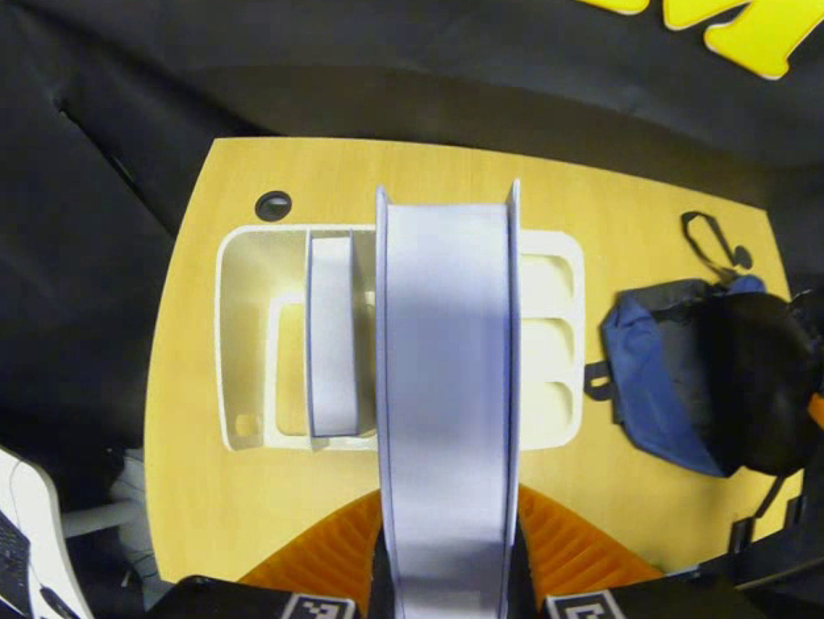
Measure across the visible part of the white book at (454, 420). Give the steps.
Real size ≈ 3.7 cm
Endpoints: (378, 420), (517, 420)
Size in the image = 517 − 378 = 139 px
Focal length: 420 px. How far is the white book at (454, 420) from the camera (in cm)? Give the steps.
Depth = focal length × real size / size in the image = 420 × 3.7 / 139 = 11.2 cm
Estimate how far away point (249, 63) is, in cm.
40.5
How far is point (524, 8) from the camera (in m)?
0.34
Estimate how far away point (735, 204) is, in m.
0.72
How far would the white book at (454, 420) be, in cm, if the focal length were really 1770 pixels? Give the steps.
Depth = focal length × real size / size in the image = 1770 × 3.7 / 139 = 47.1 cm
